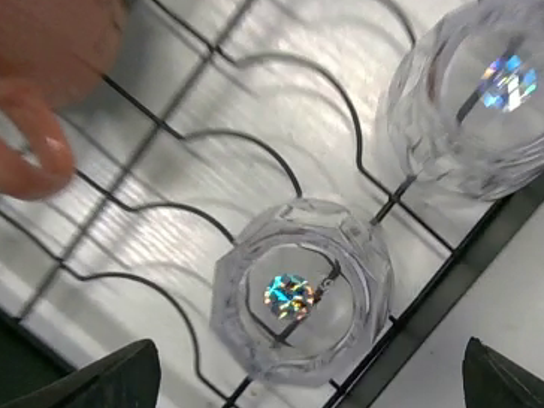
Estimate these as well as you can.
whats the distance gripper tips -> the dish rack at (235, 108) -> Roughly 14.2 cm
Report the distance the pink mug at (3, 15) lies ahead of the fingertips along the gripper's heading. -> Roughly 8.4 cm
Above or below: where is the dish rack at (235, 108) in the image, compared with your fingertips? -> Above
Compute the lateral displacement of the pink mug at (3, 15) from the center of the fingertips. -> Left: 8.9 cm
